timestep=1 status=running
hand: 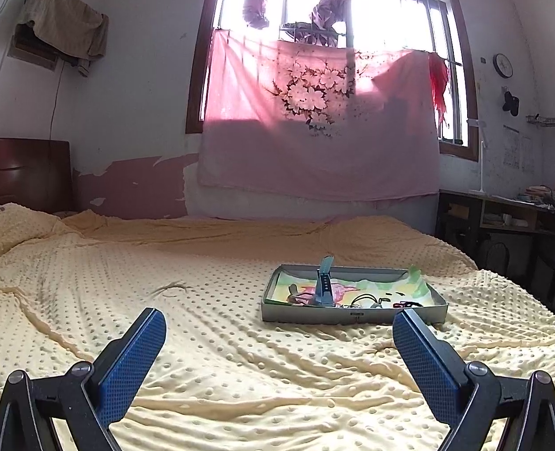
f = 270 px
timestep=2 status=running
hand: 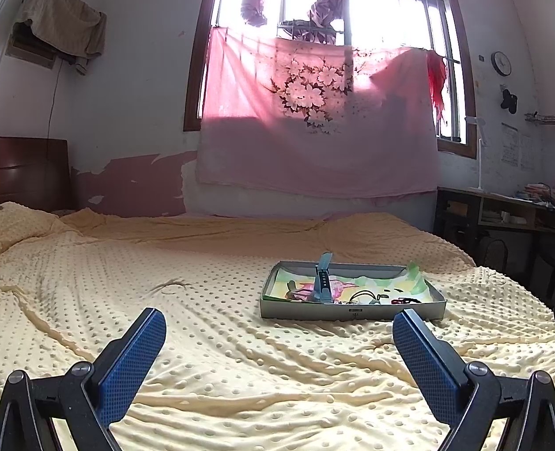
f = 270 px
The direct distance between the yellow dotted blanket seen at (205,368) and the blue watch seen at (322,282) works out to 28.7 cm.
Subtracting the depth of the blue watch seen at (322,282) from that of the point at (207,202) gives 95.5 cm.
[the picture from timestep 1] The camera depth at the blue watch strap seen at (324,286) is 50.2 cm.
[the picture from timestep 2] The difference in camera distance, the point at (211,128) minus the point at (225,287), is 81.3 cm.
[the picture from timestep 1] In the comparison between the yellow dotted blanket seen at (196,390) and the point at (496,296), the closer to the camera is the yellow dotted blanket seen at (196,390).
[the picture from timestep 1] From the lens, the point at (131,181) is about 145.3 cm away.
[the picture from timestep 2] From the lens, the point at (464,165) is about 137.7 cm away.
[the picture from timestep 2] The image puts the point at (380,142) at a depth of 135.3 cm.
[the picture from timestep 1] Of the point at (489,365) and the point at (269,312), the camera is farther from the point at (269,312).
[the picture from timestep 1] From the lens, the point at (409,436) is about 17.5 cm away.
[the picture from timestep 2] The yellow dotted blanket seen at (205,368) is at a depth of 28.3 cm.
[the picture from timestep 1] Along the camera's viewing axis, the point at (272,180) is 141.0 cm out.
